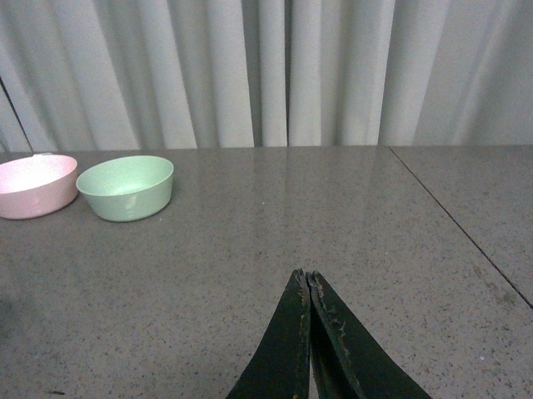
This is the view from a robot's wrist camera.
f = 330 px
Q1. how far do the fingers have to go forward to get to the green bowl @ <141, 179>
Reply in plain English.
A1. 0.356 meters forward.

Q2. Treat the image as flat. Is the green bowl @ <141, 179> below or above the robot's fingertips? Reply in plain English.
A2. In the image, the green bowl @ <141, 179> is above the robot's fingertips.

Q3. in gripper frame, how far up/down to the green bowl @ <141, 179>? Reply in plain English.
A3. You'd move 0.140 meters down.

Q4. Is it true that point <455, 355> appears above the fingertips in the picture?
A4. No.

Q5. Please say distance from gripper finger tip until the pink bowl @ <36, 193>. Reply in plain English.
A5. I estimate 0.409 meters.

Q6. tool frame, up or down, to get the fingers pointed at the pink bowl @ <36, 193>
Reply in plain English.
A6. It's down.

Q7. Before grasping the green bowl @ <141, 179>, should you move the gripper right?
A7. No.

